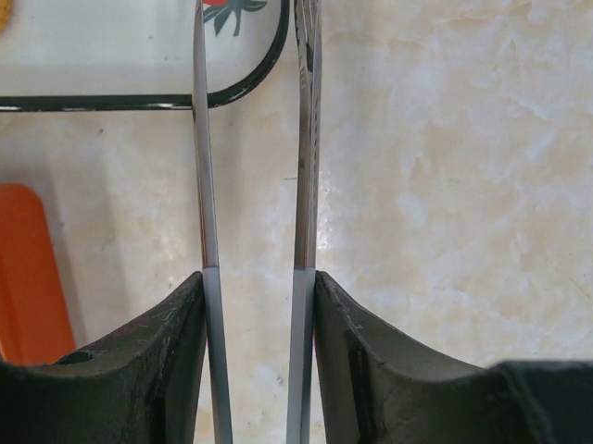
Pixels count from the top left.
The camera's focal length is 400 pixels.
1. Is the strawberry-printed tray at [85, 55] more or less of a hazard to an arm working on the left side of the view than to one on the right?
more
2. Is a small leftward camera yaw a good way to centre the strawberry-printed tray at [85, 55]?
yes
